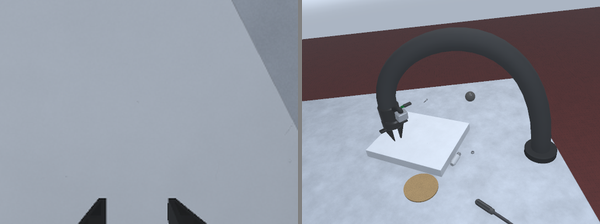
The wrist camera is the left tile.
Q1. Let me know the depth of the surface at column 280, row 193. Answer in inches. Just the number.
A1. 5.1

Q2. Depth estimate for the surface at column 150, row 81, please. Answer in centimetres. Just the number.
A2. 11.5

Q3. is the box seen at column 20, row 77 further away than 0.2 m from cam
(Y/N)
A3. N

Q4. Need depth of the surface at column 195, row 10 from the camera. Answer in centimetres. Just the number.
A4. 11.1

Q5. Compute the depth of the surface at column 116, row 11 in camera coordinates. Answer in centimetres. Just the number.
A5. 10.8

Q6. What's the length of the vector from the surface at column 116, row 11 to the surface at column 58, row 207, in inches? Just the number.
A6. 2.9

